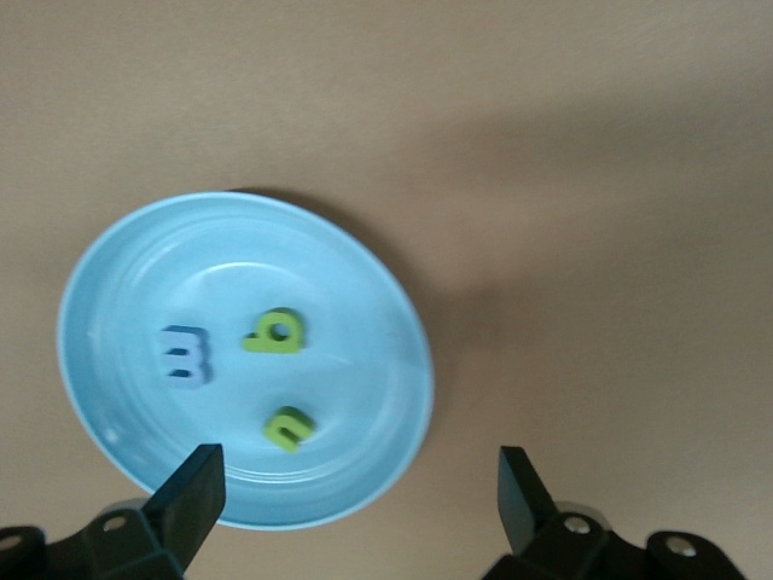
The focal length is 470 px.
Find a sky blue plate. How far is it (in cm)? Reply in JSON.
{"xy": [364, 400], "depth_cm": 26.8}
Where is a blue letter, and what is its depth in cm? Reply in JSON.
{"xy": [185, 353], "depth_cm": 26.3}
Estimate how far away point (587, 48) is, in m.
0.21
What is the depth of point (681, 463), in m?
0.27
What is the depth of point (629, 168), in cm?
22.3
